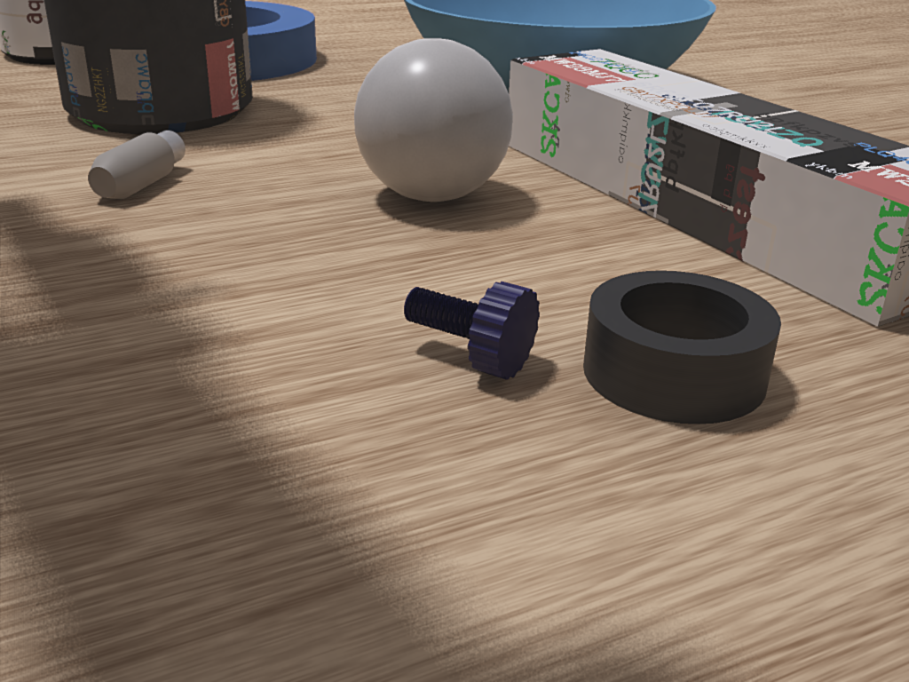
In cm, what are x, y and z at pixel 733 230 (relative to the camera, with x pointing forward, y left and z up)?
(31.4, -9.3, 3.7)

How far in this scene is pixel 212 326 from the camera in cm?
26.6

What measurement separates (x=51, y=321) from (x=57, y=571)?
107 millimetres

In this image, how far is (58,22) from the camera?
1.329 feet

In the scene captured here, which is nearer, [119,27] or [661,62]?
[119,27]

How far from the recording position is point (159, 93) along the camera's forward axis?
0.410 m

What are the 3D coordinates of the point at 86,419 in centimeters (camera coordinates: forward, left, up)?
(22.3, 8.7, -1.9)

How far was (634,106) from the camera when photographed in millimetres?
342

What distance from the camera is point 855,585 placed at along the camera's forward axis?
181 millimetres

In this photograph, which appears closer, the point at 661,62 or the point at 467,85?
the point at 467,85

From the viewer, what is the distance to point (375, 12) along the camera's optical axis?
2.307ft

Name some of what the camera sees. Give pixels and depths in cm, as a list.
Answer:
- ball (433,120): 31.9 cm

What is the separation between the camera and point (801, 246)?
0.291 meters

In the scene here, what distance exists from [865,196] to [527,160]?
0.165 m

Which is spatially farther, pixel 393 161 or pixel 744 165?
pixel 393 161

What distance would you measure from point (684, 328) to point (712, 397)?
0.039 metres

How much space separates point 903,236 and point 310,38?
1.232 feet

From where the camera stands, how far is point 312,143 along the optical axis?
41.7cm
